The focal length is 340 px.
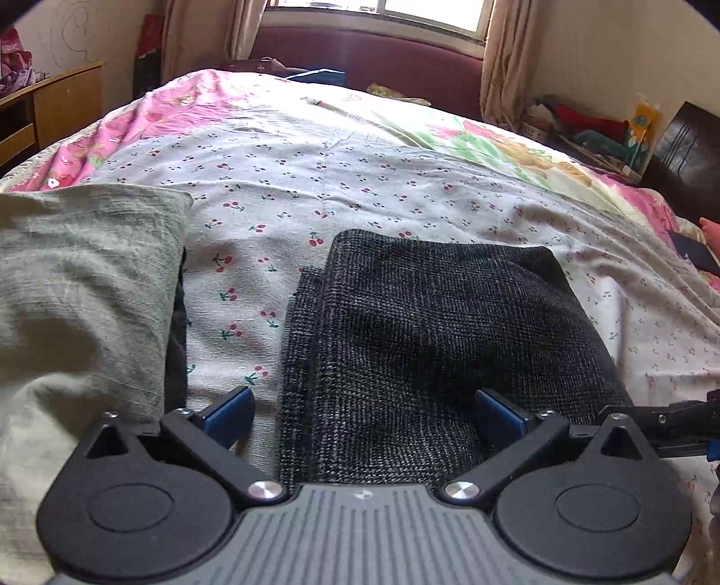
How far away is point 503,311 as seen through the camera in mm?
162

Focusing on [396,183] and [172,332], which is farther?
[396,183]

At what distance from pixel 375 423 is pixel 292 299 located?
0.10 metres

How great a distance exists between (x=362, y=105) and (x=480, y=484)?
32.62 inches

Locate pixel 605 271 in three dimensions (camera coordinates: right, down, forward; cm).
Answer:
(30.3, -5.0, 33.4)

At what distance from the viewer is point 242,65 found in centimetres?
130.3

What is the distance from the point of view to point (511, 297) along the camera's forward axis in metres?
0.17

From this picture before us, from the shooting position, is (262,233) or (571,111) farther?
(571,111)

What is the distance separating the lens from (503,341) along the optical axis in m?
0.15

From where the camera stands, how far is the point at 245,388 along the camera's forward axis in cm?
13.0

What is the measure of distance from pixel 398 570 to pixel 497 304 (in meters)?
0.15

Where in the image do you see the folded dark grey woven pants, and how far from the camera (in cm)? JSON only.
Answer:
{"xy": [440, 341], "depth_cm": 13.9}

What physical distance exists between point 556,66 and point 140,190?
2468mm

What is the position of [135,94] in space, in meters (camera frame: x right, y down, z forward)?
(-1.387, -1.334, 1.374)

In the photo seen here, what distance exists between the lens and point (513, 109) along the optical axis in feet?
5.35

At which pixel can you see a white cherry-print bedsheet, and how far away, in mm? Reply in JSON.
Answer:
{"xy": [324, 179], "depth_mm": 331}

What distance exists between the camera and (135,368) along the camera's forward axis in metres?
0.09

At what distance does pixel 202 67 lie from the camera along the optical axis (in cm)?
139.0

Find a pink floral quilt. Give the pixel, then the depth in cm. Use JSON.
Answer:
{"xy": [180, 107], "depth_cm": 53.6}

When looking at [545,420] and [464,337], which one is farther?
[464,337]
